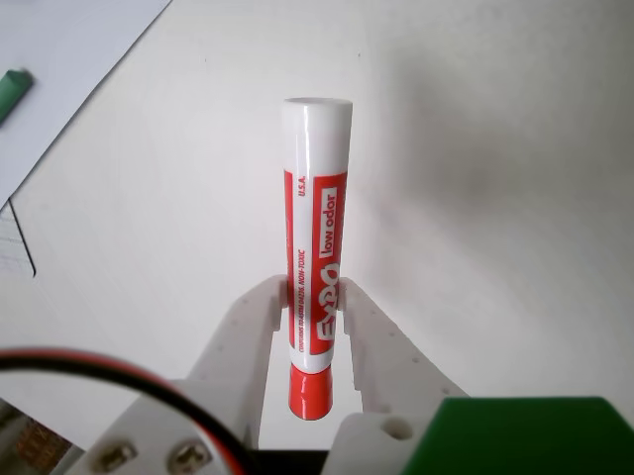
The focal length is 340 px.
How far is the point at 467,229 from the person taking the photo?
0.16 metres

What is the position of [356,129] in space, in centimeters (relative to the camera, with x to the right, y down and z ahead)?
(1.7, -4.7, 14.3)

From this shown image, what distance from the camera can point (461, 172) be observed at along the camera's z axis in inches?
5.73

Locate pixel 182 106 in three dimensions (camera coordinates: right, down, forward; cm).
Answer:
(-5.7, -5.9, 14.9)

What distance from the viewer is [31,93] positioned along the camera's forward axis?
6.15 inches

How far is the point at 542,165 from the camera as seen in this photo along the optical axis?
0.14 meters

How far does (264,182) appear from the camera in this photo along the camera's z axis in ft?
0.53

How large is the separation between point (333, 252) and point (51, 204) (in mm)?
163

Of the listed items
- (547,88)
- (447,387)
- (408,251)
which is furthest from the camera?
(408,251)

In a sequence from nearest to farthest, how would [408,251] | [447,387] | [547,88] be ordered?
1. [447,387]
2. [547,88]
3. [408,251]

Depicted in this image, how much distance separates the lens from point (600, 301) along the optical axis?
0.16 meters

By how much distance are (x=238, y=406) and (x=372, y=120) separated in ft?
0.38

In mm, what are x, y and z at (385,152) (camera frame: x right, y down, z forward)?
(30, -38, 146)

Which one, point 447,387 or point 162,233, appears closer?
point 447,387

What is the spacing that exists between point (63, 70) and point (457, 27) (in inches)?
6.38

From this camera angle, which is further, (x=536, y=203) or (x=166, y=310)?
(x=166, y=310)

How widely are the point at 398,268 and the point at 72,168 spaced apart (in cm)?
17.1

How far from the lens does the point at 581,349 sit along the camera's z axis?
0.18 m

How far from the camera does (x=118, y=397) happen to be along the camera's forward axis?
274 millimetres

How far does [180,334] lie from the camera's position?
22.0 cm

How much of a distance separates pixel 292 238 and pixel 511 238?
10.2 cm

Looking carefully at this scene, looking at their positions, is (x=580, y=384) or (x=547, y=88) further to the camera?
(x=580, y=384)

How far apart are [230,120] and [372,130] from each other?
0.06 meters
